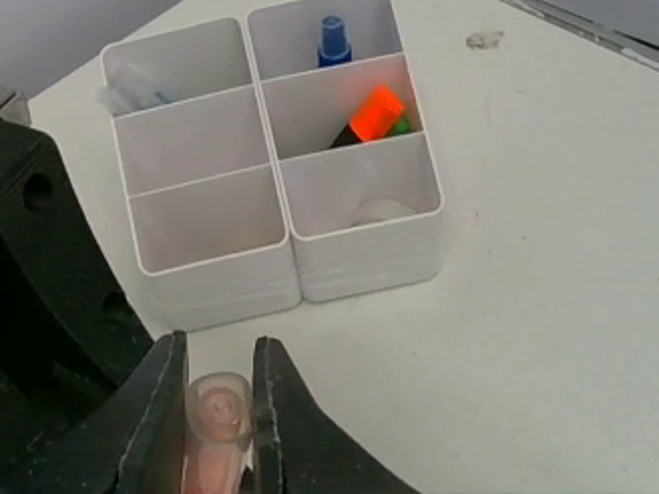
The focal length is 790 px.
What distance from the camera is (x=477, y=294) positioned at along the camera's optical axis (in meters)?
0.523

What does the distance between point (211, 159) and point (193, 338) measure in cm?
12.3

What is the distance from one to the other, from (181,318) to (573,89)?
351 millimetres

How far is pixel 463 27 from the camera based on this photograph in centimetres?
68.9

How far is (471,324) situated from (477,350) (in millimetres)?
20

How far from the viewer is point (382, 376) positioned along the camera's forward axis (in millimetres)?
492

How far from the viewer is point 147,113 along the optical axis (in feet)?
1.624

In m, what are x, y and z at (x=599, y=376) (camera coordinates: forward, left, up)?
(0.479, -0.159, -0.077)

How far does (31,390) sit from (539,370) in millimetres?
374

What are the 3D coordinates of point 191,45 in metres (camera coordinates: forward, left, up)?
(0.517, 0.091, 0.133)

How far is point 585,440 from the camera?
456 millimetres

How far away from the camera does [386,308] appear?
523 mm

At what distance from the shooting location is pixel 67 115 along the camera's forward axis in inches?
26.49

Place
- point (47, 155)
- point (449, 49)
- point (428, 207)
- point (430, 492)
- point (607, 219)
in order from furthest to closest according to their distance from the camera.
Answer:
point (449, 49) → point (607, 219) → point (428, 207) → point (430, 492) → point (47, 155)

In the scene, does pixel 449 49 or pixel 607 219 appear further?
pixel 449 49

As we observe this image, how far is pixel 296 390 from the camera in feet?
0.373

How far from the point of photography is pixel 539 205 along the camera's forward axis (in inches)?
22.14

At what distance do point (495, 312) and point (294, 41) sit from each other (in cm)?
22.0

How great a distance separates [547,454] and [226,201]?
244mm

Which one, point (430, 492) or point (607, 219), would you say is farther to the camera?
point (607, 219)

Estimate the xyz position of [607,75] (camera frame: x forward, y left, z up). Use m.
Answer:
(0.634, -0.214, 0.133)

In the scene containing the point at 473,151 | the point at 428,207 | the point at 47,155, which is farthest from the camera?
the point at 473,151

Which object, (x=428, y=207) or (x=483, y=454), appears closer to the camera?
(x=483, y=454)
